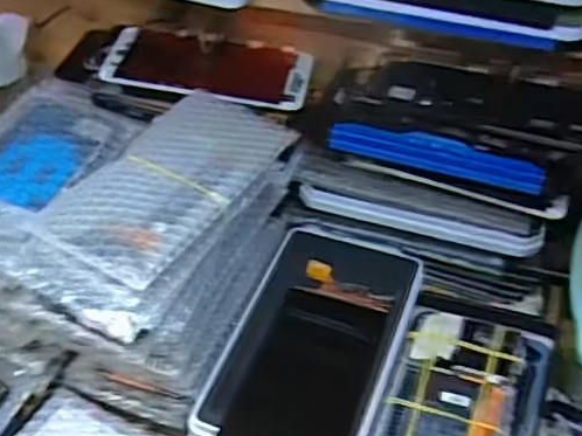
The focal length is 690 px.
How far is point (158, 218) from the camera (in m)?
0.41
